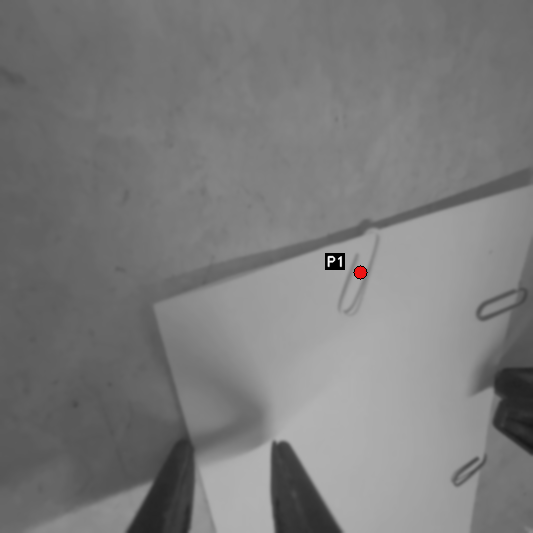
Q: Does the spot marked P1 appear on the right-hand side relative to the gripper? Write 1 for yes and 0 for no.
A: 1
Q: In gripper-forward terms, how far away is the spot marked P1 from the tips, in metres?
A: 0.024 m
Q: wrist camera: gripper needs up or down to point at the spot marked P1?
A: Up
